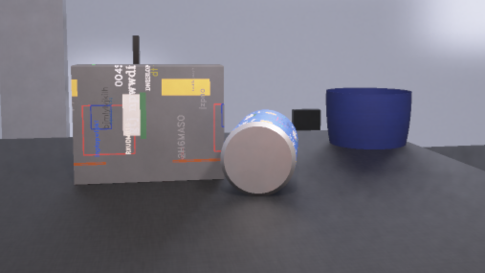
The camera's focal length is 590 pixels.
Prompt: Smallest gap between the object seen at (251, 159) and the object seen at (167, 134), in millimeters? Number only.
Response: 6

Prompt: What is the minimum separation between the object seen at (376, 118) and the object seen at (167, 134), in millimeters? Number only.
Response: 224

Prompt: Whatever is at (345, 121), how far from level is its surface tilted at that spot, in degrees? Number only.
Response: 86

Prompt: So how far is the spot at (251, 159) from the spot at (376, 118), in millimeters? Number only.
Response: 306

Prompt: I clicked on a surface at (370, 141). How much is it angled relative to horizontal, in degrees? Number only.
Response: 81

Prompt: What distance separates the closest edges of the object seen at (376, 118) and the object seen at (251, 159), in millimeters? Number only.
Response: 180

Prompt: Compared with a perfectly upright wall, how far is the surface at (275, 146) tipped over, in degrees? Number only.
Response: 0

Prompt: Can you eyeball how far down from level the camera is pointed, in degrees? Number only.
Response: 9

